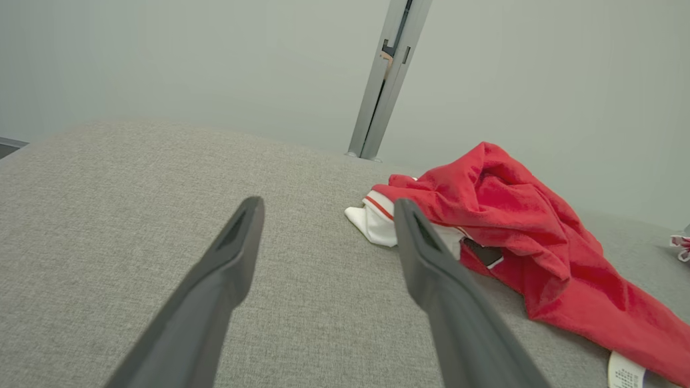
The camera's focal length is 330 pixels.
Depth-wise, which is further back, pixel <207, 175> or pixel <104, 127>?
I think pixel <104, 127>.

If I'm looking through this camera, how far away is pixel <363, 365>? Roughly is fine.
It's about 0.21 m away.

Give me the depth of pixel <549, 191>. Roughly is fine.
0.29 m from the camera.

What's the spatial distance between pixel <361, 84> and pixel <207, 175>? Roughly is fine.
0.49 m or so.

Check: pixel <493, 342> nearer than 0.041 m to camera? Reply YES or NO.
NO.

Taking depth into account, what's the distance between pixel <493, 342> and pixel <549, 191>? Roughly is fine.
It comes to 0.27 m.

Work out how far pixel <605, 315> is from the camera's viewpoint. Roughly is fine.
0.28 m from the camera.

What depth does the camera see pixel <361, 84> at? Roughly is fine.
Depth: 0.72 m.

